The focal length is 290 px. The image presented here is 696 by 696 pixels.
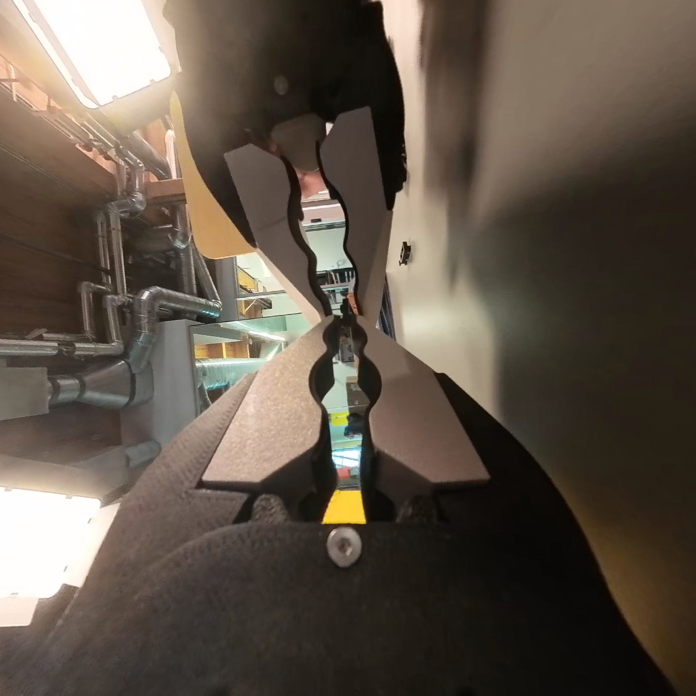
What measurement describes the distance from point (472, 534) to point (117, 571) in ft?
0.20

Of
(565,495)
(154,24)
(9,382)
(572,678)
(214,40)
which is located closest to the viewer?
(572,678)

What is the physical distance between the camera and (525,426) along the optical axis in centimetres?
8.8

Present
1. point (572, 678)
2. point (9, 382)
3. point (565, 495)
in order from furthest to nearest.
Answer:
point (9, 382)
point (565, 495)
point (572, 678)

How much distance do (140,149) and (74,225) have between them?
94.6 centimetres

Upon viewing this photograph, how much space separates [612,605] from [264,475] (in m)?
0.07

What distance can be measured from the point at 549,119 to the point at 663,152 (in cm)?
3.2

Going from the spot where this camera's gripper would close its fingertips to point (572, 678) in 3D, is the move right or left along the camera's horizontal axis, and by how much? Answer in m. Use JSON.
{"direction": "right", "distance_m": 0.029}

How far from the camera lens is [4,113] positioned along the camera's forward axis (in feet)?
6.78

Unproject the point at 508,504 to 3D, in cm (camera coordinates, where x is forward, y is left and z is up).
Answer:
(6.0, -3.3, -3.2)

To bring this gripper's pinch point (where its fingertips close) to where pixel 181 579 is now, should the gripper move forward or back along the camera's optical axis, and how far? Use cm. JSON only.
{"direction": "back", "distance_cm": 10.6}

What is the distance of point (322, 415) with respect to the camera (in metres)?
0.08

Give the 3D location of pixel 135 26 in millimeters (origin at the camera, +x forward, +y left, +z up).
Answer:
(739, 538, 813)

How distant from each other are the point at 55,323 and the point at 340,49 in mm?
3290

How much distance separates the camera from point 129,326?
279.1 centimetres

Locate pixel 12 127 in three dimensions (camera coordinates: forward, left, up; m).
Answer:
(2.114, 2.426, 1.597)

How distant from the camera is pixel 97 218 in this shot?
2696mm

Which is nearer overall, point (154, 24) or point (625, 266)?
point (625, 266)

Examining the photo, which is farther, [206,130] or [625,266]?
[206,130]

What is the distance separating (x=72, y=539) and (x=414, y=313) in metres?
1.04

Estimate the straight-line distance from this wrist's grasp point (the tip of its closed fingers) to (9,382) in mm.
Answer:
2582

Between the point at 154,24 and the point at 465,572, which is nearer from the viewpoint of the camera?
the point at 465,572

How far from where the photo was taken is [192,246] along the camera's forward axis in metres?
3.59

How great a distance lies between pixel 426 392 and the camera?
0.09 metres

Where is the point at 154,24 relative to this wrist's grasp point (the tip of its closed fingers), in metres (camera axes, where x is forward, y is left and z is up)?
(0.610, 0.505, 0.828)

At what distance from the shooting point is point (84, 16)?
2.147 ft

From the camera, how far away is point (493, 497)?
6.2 cm
